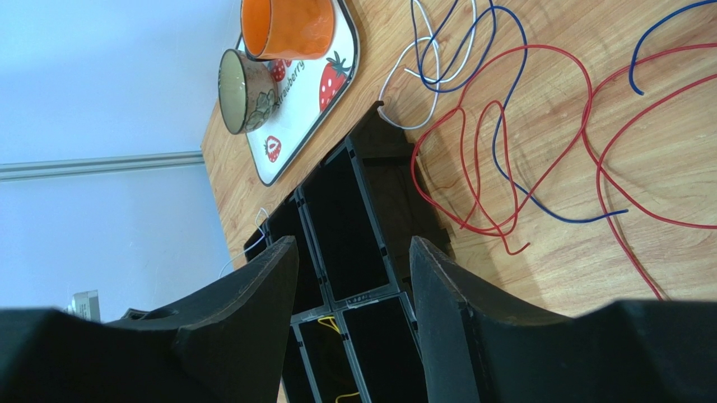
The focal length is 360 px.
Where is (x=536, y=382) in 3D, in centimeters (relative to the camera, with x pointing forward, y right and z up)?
(5.0, 2.5, -2.5)

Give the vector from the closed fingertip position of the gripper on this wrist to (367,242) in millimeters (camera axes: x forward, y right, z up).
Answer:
(271, 17, -32)

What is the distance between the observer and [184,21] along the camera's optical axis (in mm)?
610

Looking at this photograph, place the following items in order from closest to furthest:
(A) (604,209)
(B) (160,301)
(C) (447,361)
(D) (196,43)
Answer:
(C) (447,361)
(A) (604,209)
(D) (196,43)
(B) (160,301)

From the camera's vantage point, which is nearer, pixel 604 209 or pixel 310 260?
pixel 604 209

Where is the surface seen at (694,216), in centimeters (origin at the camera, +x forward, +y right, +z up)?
(20.1, 19.1, -0.9)

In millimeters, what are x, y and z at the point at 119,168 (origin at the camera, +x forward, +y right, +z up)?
(937, -613, 82)

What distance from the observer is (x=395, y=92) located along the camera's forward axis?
37.5cm

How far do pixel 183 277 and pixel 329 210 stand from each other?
68.4 centimetres

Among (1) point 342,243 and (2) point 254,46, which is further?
(2) point 254,46

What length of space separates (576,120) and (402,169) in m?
0.151

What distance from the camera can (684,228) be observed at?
8.07 inches

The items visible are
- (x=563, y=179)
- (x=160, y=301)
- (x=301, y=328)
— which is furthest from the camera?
(x=160, y=301)

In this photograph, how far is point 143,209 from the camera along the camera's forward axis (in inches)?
37.00

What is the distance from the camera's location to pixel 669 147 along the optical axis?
0.205 meters

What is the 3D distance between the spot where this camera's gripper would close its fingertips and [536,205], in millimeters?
186

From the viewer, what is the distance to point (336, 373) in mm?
471

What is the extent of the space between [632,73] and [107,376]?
0.259 meters

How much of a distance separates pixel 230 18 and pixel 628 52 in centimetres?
61.8

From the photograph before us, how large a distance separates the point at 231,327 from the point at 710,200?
0.827ft

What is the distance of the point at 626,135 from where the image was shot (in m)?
0.220

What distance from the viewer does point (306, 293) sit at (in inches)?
19.22

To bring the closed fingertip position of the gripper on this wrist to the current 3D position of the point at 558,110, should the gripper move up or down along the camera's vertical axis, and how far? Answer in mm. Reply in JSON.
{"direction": "up", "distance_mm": 80}

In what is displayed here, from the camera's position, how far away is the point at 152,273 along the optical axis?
2.938 ft

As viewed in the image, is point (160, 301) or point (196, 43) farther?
point (160, 301)

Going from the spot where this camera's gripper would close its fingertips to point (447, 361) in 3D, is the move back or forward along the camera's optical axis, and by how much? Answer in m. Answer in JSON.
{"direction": "back", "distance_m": 0.066}

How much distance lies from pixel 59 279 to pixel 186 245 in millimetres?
271
